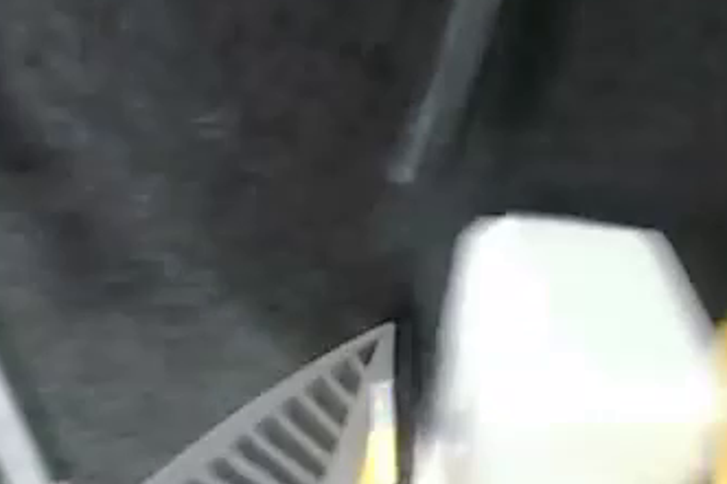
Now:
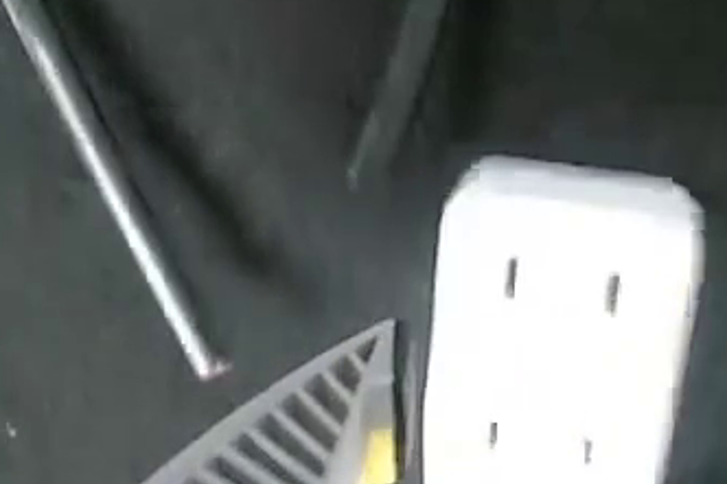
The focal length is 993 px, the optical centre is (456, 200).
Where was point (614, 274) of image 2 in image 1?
moved
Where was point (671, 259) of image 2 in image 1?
moved
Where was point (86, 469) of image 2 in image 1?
out of view
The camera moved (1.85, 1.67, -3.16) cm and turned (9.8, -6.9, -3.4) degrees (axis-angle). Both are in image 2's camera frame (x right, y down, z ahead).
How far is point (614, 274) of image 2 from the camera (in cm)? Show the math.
In image 1: it moved, so can't triangulate
Depth by eye: about 11.2 cm
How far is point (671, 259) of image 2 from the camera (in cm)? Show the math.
In image 1: it moved, so can't triangulate
Depth by eye: about 11.0 cm
